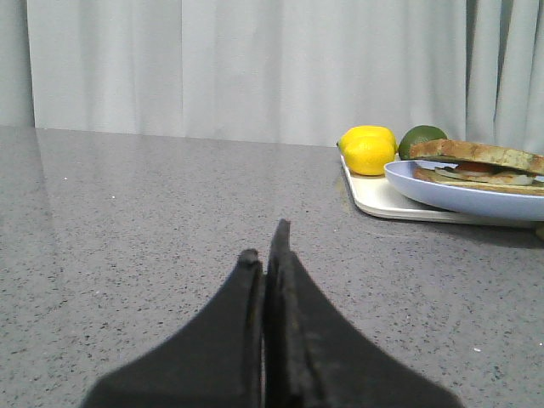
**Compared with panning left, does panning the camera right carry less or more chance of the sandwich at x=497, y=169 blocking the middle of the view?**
more

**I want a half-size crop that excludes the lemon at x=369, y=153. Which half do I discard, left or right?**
right

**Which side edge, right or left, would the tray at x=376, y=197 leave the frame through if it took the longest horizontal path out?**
left

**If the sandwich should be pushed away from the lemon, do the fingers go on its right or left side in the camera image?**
left

